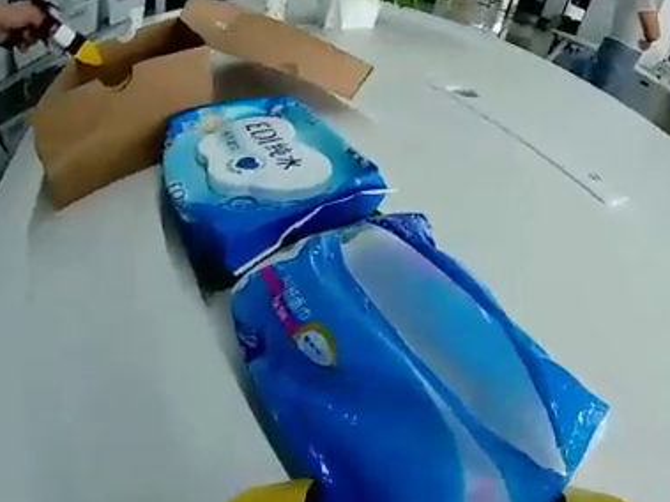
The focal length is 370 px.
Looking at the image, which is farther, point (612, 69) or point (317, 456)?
point (612, 69)

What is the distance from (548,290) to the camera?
20.4 centimetres

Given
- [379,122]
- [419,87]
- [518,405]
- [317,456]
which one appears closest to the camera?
[518,405]

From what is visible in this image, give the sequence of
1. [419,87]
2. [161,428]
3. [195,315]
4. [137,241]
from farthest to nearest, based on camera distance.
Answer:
[419,87] → [137,241] → [195,315] → [161,428]

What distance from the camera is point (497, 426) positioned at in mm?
87

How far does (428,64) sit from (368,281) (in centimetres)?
55.4

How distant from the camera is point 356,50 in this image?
0.590 m

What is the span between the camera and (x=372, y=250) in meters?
0.133

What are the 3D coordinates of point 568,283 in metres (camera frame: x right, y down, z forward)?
(0.151, 0.018, 0.210)

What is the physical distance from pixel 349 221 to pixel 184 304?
0.100 metres

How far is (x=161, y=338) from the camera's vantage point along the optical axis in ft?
0.575

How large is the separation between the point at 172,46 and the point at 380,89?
0.312 metres

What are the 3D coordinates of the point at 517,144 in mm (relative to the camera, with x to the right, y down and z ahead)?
(187, -122, 358)

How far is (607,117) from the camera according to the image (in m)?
0.531

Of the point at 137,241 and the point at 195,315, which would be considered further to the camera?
the point at 137,241

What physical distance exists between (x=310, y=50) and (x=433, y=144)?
0.477 feet

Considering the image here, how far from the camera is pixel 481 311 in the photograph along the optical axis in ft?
0.361

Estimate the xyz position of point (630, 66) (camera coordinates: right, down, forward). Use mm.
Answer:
(1778, -1354, 1680)

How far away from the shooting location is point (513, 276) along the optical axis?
211 mm

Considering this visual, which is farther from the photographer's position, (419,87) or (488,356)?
(419,87)

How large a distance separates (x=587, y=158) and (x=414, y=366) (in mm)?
407

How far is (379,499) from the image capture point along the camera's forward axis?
0.304 feet

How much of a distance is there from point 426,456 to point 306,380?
4.8 centimetres
